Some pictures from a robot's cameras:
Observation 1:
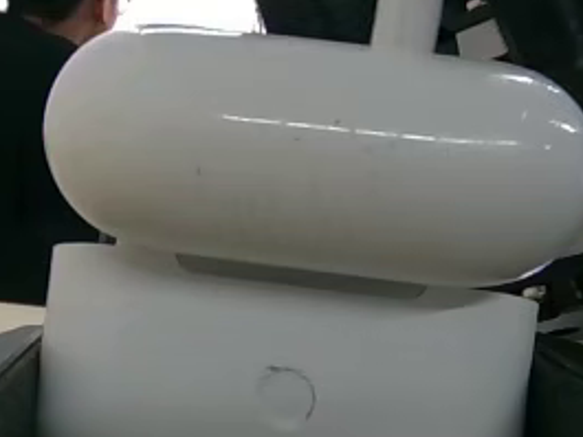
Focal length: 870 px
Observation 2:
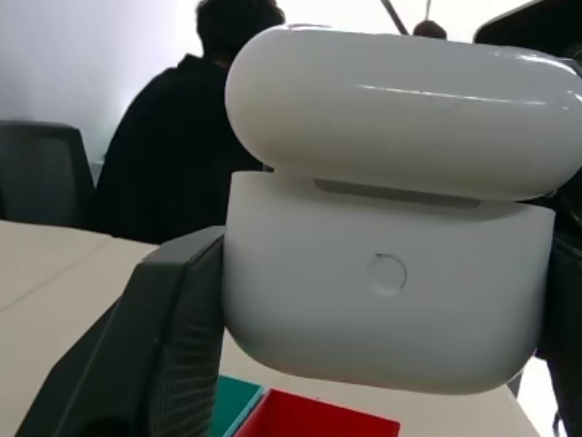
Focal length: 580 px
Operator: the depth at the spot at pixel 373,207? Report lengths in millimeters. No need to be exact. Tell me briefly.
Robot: I'd estimate 86 millimeters.
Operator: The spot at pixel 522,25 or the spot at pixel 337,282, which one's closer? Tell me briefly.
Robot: The spot at pixel 337,282, by the look of it.
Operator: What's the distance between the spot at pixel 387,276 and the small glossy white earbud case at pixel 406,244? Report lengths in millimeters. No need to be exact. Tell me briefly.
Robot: About 6 millimeters apart.
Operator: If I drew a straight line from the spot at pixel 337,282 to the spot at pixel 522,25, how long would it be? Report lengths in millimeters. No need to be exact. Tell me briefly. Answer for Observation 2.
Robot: Roughly 129 millimeters in a straight line.
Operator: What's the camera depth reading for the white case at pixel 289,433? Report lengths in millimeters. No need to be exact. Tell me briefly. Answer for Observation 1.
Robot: That's 82 millimeters.
